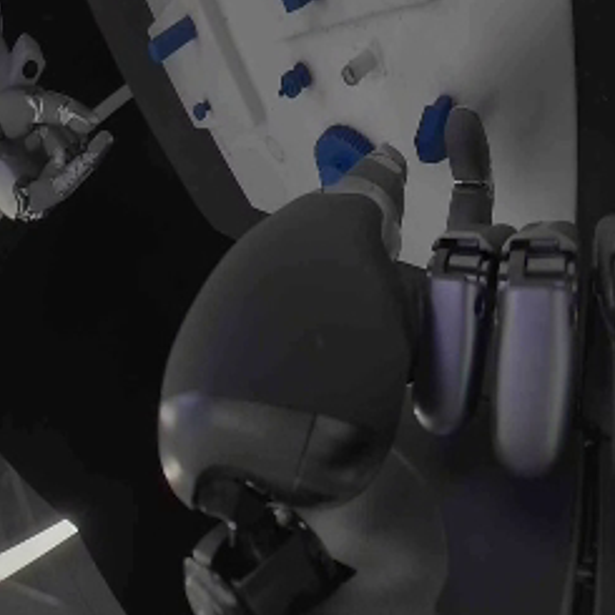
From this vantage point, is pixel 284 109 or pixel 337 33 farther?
pixel 284 109

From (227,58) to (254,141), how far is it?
9.4 centimetres

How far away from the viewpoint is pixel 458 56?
4.66 inches

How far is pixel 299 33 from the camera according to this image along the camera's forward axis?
6.67 inches

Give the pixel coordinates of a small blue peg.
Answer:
[438, 126]

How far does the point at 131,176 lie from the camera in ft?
4.653

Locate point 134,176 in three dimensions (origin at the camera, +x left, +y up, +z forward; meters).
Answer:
(0.793, 0.410, 1.428)

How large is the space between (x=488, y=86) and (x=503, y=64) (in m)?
0.013

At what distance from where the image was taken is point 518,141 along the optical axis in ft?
0.409

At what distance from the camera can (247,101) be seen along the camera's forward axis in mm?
262

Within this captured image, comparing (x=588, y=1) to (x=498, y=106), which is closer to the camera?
(x=588, y=1)

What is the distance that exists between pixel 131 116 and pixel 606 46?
5.691 feet

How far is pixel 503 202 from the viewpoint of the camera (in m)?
0.156

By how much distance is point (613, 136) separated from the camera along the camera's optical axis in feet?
0.304

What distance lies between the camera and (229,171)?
463 mm

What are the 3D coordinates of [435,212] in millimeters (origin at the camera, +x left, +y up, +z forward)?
(-80, 47, 203)

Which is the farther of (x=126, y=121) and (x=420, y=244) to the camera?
(x=126, y=121)

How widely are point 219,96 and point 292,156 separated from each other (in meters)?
0.082
